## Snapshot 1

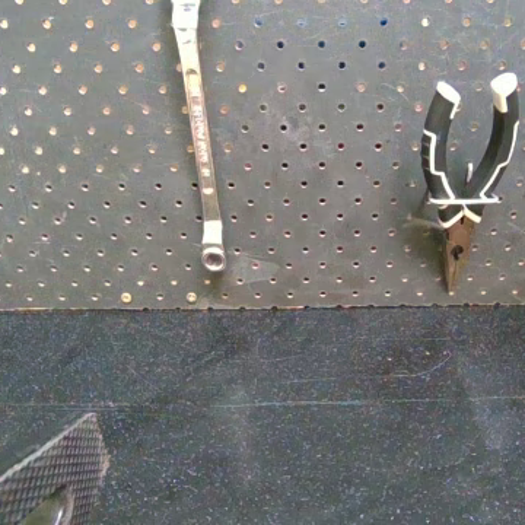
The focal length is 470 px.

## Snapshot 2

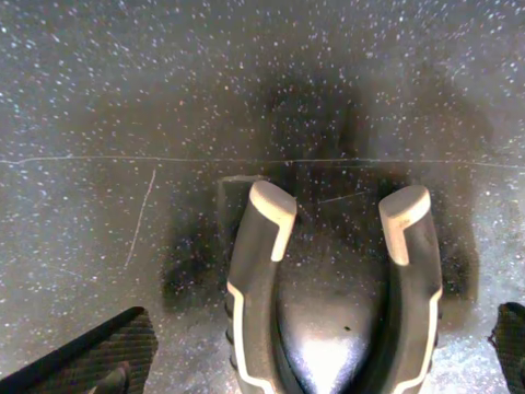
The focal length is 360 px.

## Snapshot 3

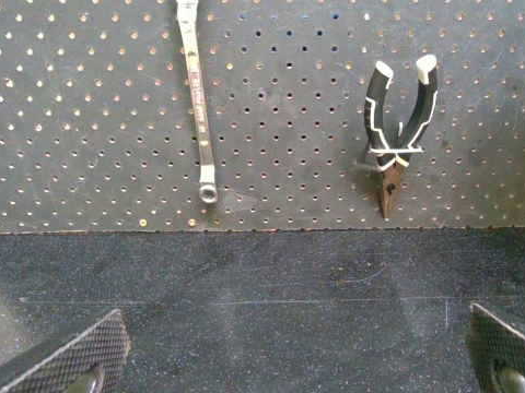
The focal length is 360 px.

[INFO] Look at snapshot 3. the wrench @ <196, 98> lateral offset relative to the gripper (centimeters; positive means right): -10
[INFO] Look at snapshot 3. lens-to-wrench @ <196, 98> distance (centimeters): 31
